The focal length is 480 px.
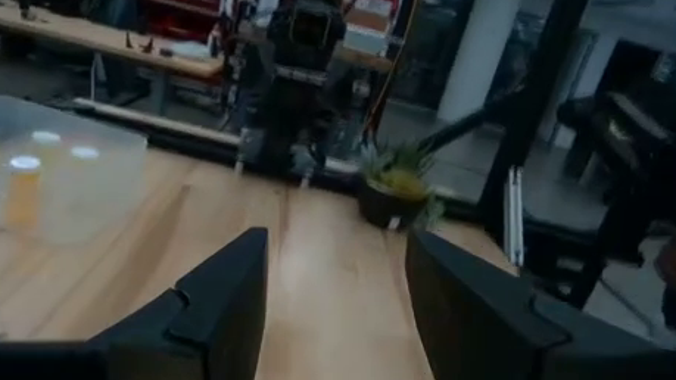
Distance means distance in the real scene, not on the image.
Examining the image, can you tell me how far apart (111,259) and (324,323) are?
0.203 meters

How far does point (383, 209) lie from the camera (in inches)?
26.99

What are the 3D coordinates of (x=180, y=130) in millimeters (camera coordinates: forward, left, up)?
(821, 280, 106)

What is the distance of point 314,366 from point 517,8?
5008 millimetres

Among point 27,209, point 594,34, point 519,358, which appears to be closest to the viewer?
point 519,358

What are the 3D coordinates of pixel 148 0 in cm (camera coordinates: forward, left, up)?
(345.8, 144.7, 144.1)

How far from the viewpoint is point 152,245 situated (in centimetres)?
46.7

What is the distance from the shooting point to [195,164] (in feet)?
2.387

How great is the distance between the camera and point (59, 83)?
3384 millimetres

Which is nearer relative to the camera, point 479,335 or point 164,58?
point 479,335

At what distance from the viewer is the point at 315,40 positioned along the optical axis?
568 mm

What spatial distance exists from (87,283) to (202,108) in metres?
2.633

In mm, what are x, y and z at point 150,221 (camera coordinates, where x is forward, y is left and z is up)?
(513, 207, -35)

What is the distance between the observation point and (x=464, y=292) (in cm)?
7.8

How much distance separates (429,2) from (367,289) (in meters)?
4.700

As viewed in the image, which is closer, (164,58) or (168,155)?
(168,155)

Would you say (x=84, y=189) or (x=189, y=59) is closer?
(x=84, y=189)

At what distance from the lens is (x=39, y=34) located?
219.7 centimetres

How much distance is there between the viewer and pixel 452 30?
4756 mm

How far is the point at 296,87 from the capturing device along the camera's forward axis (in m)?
0.579

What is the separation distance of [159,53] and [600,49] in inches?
167.75

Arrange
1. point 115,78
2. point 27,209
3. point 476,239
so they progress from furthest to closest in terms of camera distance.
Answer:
point 115,78 → point 476,239 → point 27,209

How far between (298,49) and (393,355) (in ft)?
1.166
